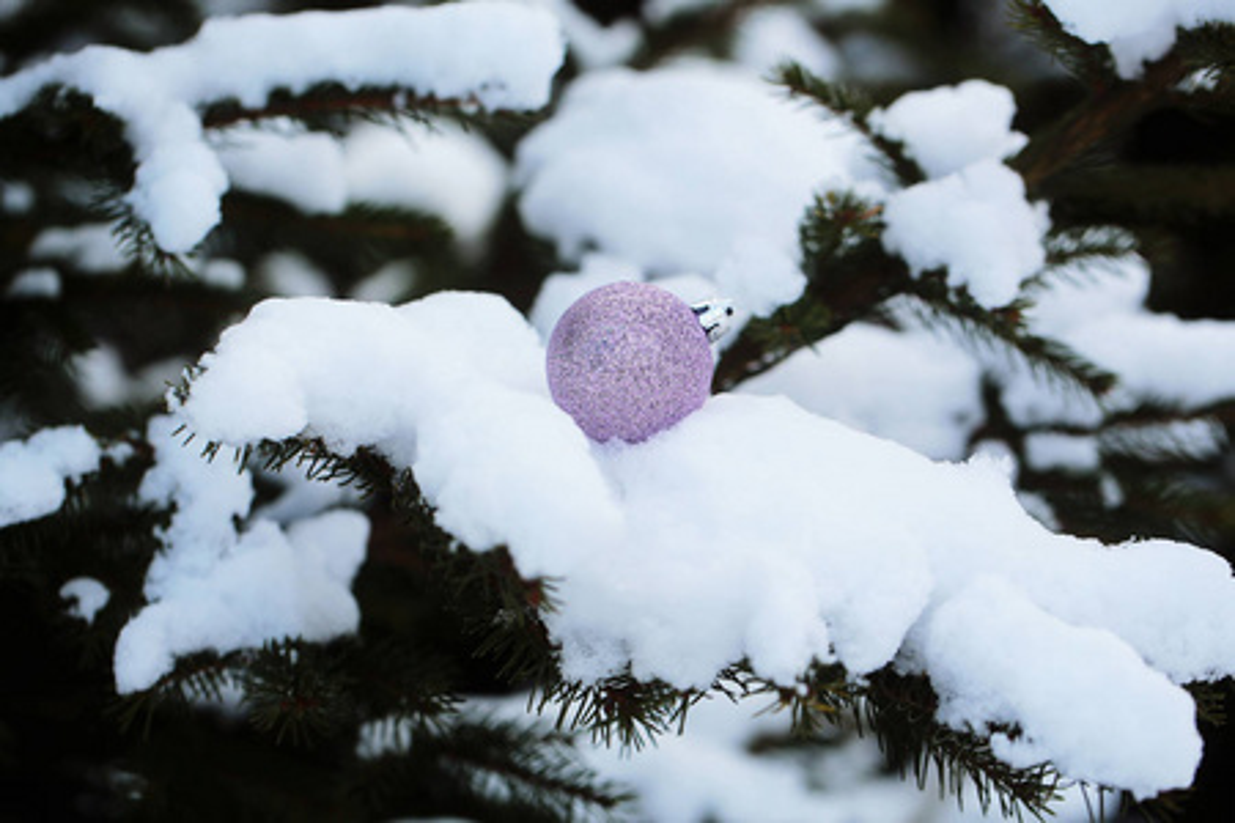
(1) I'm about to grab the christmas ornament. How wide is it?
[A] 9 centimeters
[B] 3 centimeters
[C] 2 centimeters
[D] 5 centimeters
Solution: [D] 5 centimeters
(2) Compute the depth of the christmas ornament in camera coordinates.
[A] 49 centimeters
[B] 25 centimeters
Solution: [A] 49 centimeters
